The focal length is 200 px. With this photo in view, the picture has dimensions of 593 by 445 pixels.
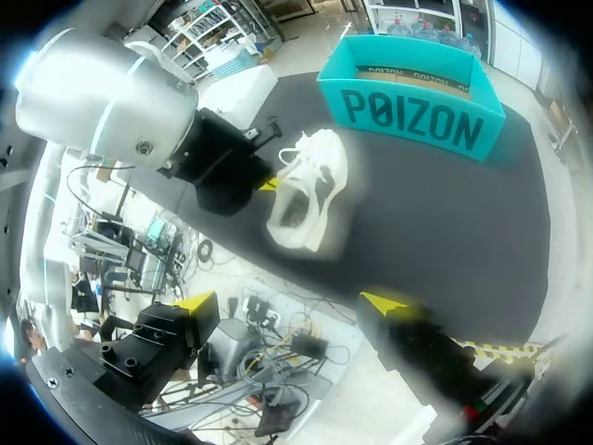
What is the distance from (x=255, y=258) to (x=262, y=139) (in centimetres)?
30.7

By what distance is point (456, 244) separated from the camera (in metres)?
0.274

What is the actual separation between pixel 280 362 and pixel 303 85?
1348 millimetres

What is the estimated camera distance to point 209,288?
148.6cm

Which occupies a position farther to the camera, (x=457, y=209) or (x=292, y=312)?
(x=292, y=312)

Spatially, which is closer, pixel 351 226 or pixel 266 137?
pixel 266 137

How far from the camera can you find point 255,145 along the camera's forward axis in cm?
22.6

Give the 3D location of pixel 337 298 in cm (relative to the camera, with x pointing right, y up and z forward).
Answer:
(9.4, -14.5, 35.6)

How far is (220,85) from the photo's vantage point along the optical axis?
687 millimetres

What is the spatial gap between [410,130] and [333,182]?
223 millimetres

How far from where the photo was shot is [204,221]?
1.919ft

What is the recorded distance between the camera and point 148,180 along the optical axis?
97.3cm

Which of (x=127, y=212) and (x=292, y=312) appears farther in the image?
(x=127, y=212)

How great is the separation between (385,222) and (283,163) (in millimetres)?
298

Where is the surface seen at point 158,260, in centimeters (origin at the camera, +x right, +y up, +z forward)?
(-134.8, -36.2, 167.0)

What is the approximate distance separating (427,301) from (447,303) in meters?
0.046

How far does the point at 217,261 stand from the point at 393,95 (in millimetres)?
1584

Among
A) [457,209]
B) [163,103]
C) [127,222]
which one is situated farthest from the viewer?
[127,222]

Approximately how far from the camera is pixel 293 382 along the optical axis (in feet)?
2.392

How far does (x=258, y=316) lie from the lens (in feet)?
3.510

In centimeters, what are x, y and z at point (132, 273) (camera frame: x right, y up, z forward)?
(-169.7, -51.8, 155.3)

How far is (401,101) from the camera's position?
0.278 m

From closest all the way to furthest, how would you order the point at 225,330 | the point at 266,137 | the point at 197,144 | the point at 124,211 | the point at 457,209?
the point at 197,144 → the point at 266,137 → the point at 457,209 → the point at 225,330 → the point at 124,211
